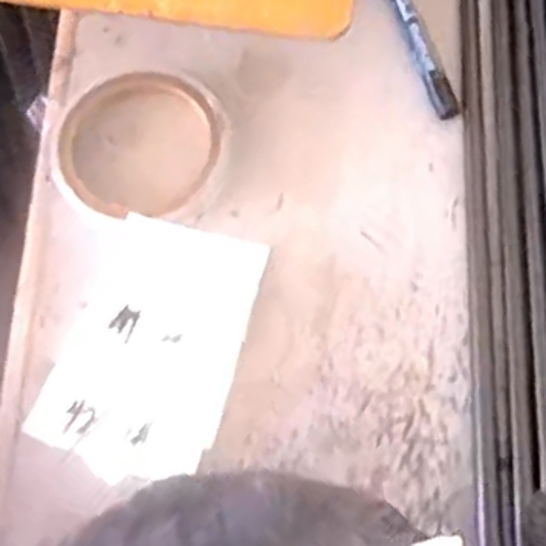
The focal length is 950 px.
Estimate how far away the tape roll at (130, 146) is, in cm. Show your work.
Edges: (56, 146), (223, 146)
Physical span ≈ 9.4 cm
Span in the image = 223 - 56 = 167 px
Distance from the camera = focal length * physical span / span in the image = 950 * 9.4 / 167 = 53.5 cm
